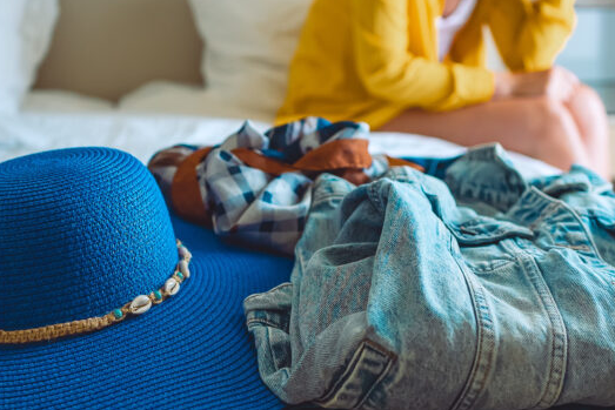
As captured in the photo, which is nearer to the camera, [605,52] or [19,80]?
[19,80]

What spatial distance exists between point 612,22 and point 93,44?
4.82ft

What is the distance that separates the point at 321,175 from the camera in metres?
1.02

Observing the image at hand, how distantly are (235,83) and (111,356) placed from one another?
5.00 feet

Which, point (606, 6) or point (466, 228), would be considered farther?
point (606, 6)

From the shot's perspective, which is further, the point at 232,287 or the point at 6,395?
the point at 232,287

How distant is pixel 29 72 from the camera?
2.21 m

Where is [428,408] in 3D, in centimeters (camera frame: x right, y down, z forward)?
(8, 14, 62)

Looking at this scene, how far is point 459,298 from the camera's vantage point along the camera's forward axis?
63cm

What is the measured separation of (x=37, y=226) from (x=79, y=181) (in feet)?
0.18

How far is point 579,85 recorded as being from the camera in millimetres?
1985

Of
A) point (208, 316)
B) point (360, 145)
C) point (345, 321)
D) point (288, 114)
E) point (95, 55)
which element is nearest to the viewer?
point (345, 321)

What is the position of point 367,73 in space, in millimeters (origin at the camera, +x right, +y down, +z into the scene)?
(126, -278, 1856)

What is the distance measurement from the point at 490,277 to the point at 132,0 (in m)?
1.89

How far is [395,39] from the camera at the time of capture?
1.83 meters

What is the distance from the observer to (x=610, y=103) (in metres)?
2.28

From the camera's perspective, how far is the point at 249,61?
2187 mm

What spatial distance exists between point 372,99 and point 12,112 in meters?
0.83

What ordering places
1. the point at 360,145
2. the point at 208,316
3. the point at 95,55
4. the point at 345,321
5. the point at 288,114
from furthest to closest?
the point at 95,55
the point at 288,114
the point at 360,145
the point at 208,316
the point at 345,321

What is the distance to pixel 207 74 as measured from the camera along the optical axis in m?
2.24

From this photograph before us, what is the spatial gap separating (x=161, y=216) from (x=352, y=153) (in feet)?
1.03

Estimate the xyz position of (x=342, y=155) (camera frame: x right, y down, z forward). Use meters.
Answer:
(0.04, -0.06, 1.05)

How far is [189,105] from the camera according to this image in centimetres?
206
